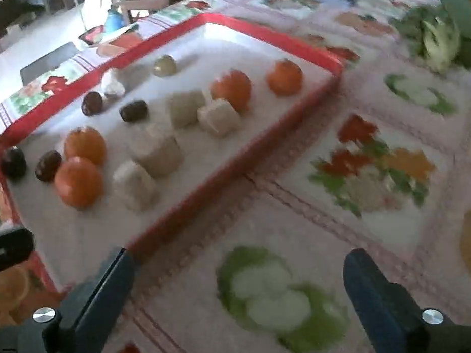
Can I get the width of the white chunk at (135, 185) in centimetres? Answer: approximately 3.3 centimetres
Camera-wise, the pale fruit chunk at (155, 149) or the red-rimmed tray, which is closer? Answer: the pale fruit chunk
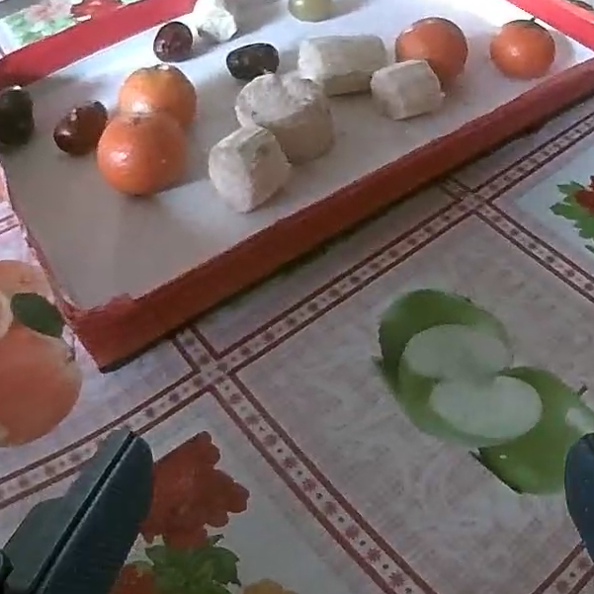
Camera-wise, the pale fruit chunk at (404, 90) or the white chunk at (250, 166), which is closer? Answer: the white chunk
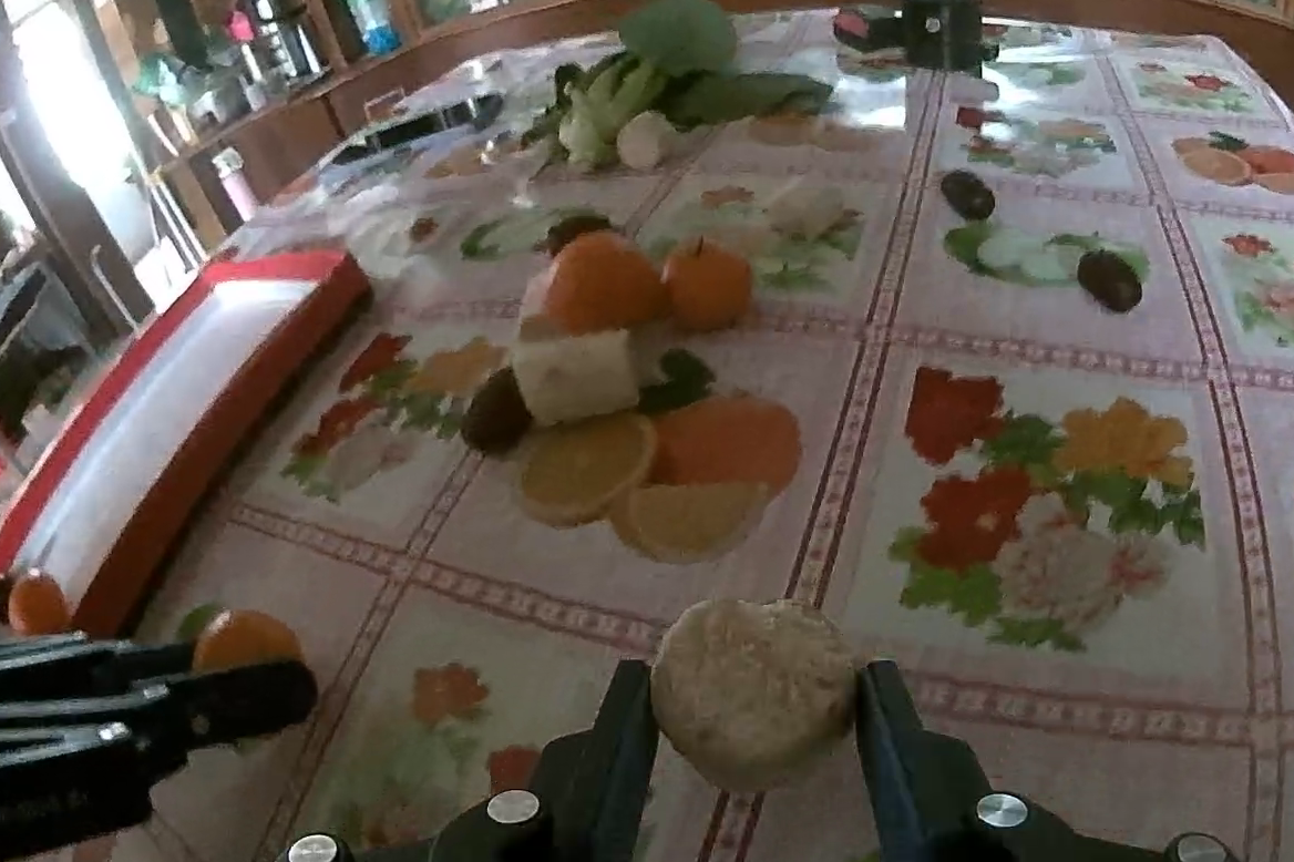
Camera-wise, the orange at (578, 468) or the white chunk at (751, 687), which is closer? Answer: the white chunk
